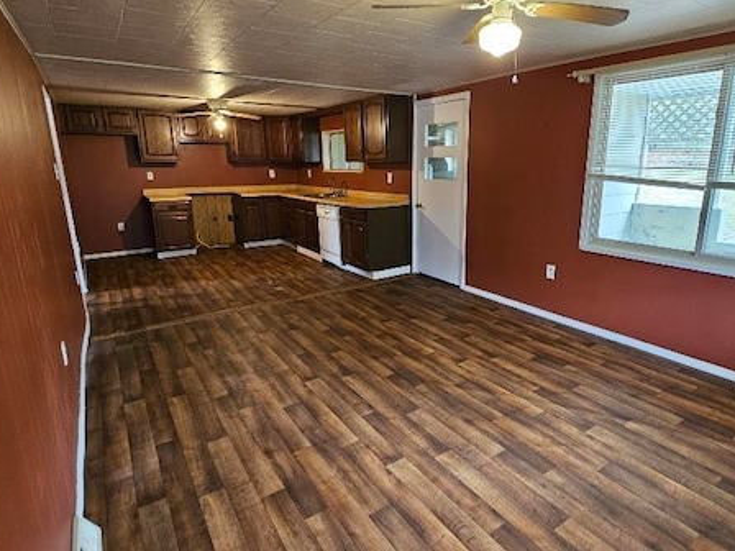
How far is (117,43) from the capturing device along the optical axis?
2.98 m

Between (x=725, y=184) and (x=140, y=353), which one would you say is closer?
(x=725, y=184)

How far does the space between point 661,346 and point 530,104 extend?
2.29 metres

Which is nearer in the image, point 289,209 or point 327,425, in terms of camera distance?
point 327,425

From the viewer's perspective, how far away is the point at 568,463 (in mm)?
2075

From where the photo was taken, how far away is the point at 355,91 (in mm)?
4744

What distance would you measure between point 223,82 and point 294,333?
2650 mm

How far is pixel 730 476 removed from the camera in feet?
6.34

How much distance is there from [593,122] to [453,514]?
119 inches

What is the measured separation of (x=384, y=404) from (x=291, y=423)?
56cm

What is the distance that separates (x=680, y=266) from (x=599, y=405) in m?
1.24

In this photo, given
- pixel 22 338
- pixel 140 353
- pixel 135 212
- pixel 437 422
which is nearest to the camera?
pixel 22 338

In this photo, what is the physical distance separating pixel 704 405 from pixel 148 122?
23.6 ft

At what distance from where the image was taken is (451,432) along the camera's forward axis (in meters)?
2.35

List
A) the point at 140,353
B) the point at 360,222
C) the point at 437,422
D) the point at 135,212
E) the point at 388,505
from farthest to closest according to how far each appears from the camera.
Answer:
the point at 135,212, the point at 360,222, the point at 140,353, the point at 437,422, the point at 388,505

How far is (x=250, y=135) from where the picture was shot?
7.13 metres

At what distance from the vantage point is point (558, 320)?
3.77 metres

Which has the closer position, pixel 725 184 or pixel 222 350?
pixel 725 184

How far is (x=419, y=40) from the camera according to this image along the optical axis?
2.74 metres

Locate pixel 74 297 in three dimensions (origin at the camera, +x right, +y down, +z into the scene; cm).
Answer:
(-215, 16, 333)

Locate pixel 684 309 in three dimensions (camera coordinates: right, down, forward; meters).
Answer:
(2.28, 0.24, 2.90)

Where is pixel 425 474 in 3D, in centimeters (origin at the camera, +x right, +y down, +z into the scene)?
(29, 94, 204)

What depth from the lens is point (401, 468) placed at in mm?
2092
